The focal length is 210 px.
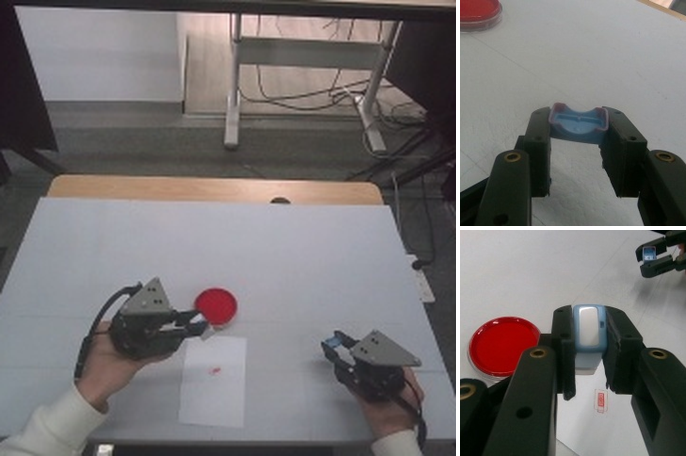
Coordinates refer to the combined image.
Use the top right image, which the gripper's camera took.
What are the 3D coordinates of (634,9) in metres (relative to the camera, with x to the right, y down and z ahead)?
(0.100, -0.169, 0.343)

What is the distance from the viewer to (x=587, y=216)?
12.1 centimetres

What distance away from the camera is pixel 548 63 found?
0.668 feet

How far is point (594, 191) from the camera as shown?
0.131m

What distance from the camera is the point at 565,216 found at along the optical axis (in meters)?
0.118

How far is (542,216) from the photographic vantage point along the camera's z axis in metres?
0.115

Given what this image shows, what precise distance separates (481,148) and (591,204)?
7.9 centimetres

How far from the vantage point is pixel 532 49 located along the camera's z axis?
213mm

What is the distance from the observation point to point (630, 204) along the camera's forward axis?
0.432ft

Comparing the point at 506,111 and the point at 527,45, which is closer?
the point at 506,111

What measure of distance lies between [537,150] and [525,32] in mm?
203

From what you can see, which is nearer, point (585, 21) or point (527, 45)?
point (527, 45)

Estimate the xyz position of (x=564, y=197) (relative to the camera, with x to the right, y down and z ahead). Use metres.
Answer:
(-0.006, 0.051, 0.124)

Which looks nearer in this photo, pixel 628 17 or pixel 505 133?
pixel 505 133

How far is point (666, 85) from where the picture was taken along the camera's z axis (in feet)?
0.739

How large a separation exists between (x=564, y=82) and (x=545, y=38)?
0.074 metres

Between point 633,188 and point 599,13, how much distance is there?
0.292 m
